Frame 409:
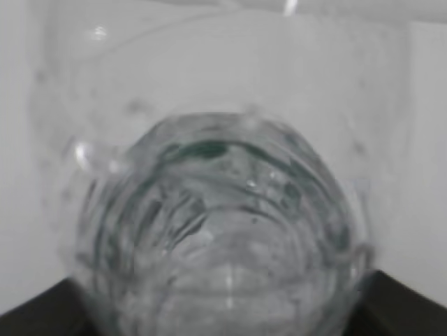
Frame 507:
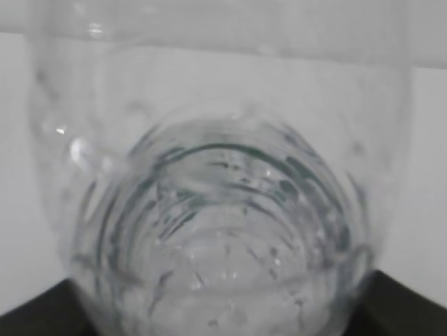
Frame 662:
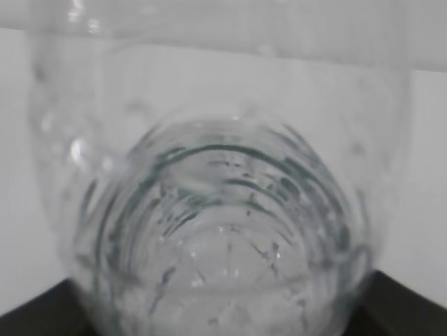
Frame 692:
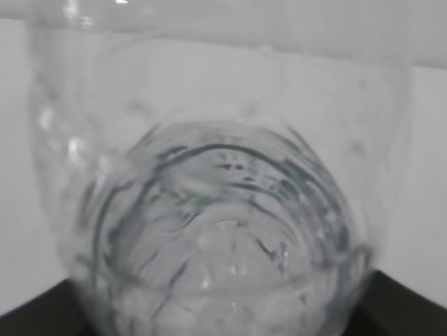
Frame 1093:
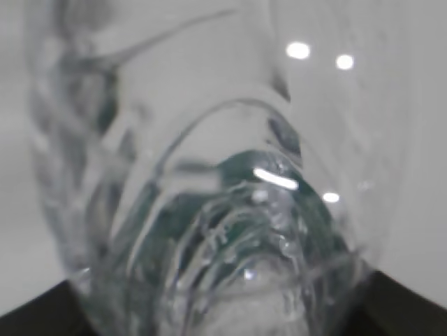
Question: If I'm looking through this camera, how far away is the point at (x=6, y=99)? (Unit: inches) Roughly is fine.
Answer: 9

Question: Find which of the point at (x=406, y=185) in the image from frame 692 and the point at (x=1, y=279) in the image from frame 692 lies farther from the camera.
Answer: point at (x=406, y=185) in the image from frame 692

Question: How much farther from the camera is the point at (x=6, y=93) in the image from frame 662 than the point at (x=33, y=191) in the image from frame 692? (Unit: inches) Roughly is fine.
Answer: 4

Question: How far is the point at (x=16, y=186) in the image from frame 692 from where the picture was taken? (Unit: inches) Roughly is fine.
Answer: 10

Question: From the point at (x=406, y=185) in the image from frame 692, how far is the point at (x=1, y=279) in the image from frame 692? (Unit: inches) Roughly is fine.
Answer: 11

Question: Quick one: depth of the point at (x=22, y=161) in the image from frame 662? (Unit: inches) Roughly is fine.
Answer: 11

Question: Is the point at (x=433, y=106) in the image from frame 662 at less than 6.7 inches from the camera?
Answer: No

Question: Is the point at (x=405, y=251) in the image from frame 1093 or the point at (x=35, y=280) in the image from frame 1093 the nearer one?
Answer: point at (x=35, y=280) in the image from frame 1093

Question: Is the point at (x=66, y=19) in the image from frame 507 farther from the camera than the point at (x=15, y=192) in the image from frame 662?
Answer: Yes

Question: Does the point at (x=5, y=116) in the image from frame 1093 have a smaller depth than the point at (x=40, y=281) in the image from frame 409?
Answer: No

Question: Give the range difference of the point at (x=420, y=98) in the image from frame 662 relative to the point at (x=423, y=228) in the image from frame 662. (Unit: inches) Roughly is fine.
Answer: 5

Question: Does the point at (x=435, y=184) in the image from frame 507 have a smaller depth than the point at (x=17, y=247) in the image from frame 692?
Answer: No

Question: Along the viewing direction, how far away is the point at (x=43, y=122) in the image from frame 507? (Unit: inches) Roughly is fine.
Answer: 13

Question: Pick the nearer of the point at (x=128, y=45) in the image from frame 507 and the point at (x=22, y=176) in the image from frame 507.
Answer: point at (x=22, y=176) in the image from frame 507

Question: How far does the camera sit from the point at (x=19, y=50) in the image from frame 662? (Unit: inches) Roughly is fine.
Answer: 18

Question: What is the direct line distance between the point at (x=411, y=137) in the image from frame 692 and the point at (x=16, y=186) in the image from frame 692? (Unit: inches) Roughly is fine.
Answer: 13

